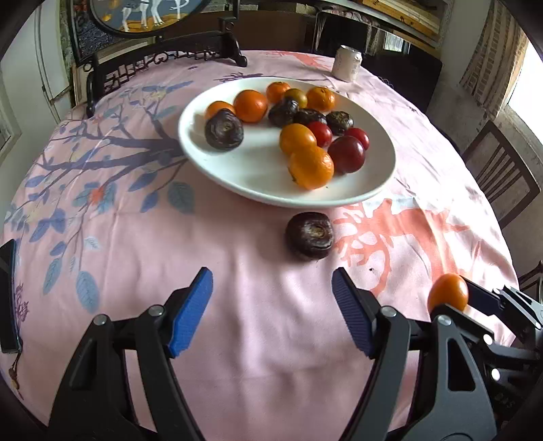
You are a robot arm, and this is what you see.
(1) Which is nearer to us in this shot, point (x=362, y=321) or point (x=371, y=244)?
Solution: point (x=362, y=321)
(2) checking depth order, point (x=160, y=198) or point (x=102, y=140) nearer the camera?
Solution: point (x=160, y=198)
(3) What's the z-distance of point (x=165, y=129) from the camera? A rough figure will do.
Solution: 24 cm
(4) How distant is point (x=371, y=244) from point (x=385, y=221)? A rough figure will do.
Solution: 3 cm
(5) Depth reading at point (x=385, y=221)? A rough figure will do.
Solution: 19 cm
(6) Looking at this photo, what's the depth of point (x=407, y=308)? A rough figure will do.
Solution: 14 cm
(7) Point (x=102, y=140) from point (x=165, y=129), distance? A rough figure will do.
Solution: 12 cm
